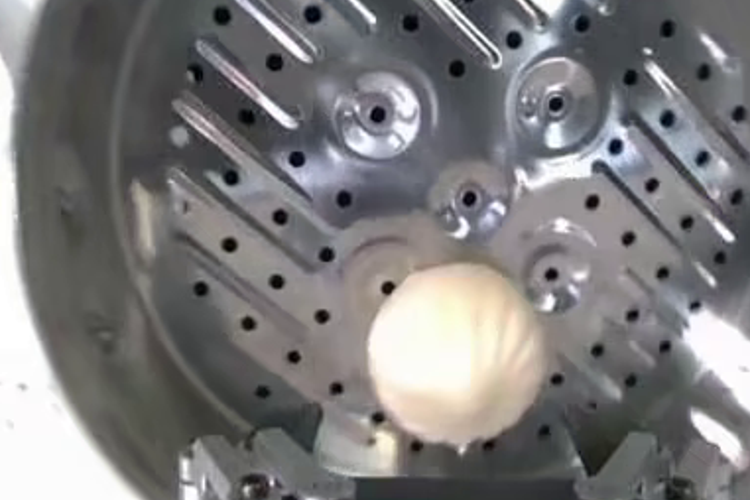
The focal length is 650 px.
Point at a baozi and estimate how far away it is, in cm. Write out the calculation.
Position in the image: (457, 353)
Endpoints: (392, 419), (520, 291)
Span in pixels = √((520 − 392)² + (419 − 291)²) = 181 px
Physical span ≈ 7.4 cm
Distance = focal length × physical span / span in pixels = 650 × 7.4 / 181 = 26.6 cm
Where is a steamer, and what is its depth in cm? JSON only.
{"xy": [664, 136], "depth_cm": 26.9}
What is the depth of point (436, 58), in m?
0.25
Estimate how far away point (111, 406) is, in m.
0.21
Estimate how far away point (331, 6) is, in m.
0.24
